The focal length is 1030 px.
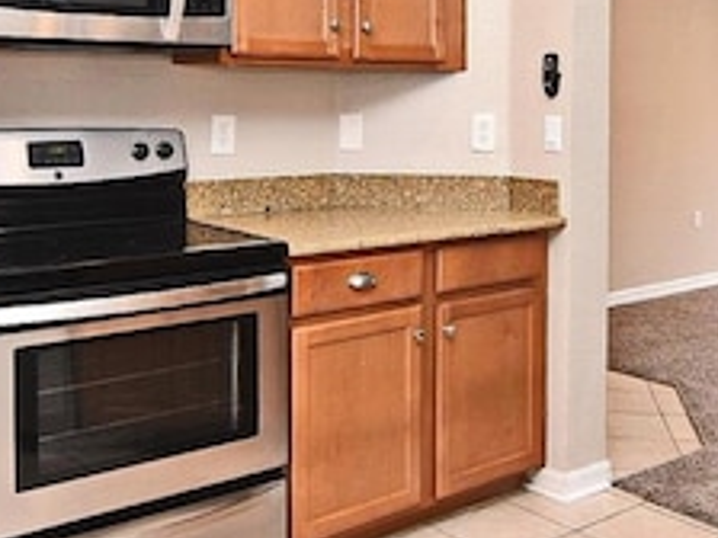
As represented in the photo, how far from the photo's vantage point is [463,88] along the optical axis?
3.33 m

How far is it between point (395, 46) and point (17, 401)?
154 centimetres

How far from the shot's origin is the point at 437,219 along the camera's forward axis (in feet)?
10.3

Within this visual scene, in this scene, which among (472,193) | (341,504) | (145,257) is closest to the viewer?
(145,257)

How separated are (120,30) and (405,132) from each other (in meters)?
1.15

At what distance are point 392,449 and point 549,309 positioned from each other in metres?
0.69

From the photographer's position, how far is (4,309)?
2179 mm

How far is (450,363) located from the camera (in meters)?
3.00

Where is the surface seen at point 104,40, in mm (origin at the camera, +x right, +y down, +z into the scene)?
(-634, -579, 2571)

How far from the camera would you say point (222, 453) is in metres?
2.54

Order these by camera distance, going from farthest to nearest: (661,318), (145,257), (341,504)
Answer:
(661,318)
(341,504)
(145,257)

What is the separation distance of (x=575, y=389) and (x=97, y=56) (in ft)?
5.76

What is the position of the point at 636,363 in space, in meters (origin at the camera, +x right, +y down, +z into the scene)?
(1.28, 0.42, 4.78)

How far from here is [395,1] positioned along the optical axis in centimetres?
310

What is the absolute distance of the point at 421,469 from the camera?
2985 mm

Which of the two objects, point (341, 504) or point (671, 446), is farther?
point (671, 446)

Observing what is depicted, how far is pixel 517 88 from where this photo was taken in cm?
323

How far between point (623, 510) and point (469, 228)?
1.01 m

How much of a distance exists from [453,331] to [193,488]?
87 centimetres

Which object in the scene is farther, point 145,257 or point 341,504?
point 341,504

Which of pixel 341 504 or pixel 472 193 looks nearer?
pixel 341 504

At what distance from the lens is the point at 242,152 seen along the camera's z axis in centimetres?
328

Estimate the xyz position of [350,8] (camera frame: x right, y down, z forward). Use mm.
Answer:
(-21, -781, 3007)
